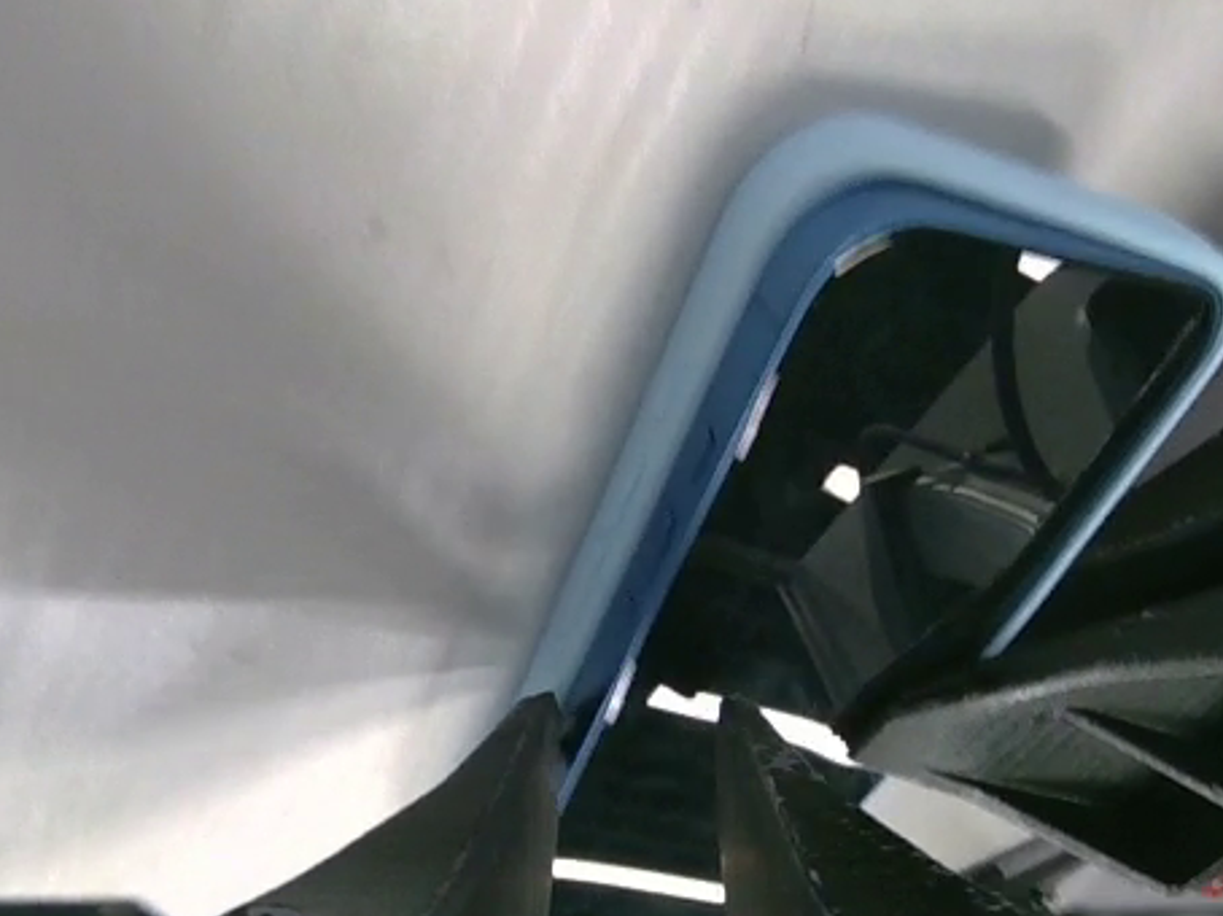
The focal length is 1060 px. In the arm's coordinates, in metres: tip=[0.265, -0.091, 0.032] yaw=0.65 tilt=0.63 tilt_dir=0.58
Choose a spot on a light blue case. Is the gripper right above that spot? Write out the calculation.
Light blue case: at (669, 445)
Going straight down, the gripper lands at: (615, 693)
Offset right in the picture: about 0.013 m
Offset up in the picture: about 0.038 m
Picture right, in the arm's axes = (cos(yaw), sin(yaw)) = (cos(0.65), sin(0.65)) = (0.796, 0.605)
Picture up, in the arm's axes = (-sin(yaw), cos(yaw)) = (-0.605, 0.796)
Move = offset right * picture right + offset up * picture up = 0.013 * (0.796, 0.605) + 0.038 * (-0.605, 0.796) = (-0.013, 0.038) m
Goal = tip + move = (0.265, -0.091) + (-0.013, 0.038) = (0.252, -0.053) m
Distance to move = sqrt((-0.013)^2 + 0.038^2) = 0.040 m
Lined up (within 0.02 m)? 0.040 >= 0.02, so no
